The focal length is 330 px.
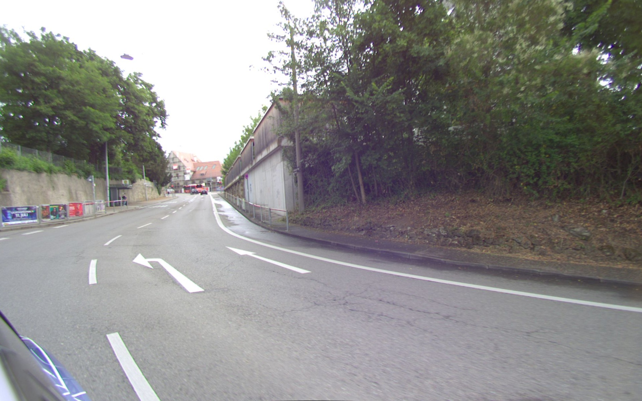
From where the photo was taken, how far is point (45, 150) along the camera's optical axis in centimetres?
3151

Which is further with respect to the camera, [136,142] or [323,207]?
[136,142]

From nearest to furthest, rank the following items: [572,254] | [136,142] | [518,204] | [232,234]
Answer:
[572,254] < [518,204] < [232,234] < [136,142]

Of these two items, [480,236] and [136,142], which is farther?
[136,142]

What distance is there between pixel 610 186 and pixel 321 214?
398 inches

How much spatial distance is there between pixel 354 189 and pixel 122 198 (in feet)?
128

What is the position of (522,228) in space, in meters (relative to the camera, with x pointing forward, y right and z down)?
(9.07, 5.60, 0.77)

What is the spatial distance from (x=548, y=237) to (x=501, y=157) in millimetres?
2717

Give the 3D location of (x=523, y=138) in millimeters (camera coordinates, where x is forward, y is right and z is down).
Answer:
(9856, 6130, -1742)

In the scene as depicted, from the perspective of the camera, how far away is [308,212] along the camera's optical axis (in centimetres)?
1730

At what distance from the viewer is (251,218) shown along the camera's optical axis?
23.5m

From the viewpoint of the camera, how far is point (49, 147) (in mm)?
31168

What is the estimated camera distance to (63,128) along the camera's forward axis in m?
35.4

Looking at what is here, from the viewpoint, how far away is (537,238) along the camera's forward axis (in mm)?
8571

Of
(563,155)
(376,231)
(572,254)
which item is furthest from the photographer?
(376,231)

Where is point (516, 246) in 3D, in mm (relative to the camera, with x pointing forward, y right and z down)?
(8775, 5280, 1194)

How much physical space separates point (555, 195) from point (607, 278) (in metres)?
3.50

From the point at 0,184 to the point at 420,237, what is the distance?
83.8 ft

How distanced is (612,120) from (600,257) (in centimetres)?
356

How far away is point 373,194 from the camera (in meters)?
14.6

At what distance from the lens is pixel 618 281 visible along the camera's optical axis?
21.2 ft

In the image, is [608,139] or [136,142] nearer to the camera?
[608,139]

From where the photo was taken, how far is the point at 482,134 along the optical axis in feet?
33.6
